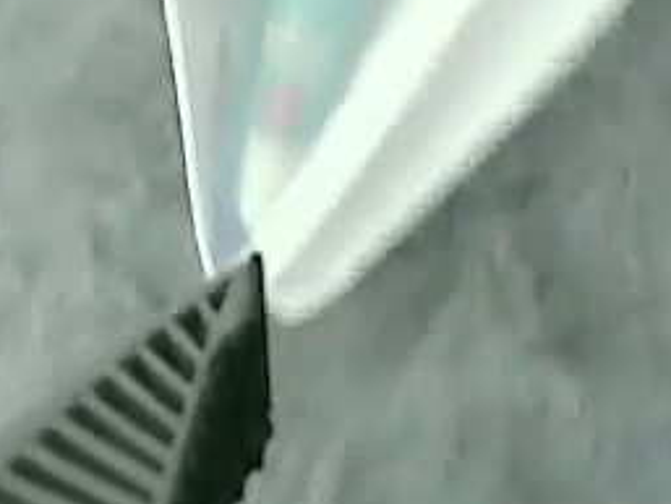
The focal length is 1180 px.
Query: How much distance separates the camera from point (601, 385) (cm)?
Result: 28
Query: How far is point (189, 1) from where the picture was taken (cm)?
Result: 31
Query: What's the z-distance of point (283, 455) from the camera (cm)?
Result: 30
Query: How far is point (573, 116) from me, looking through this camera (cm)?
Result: 29
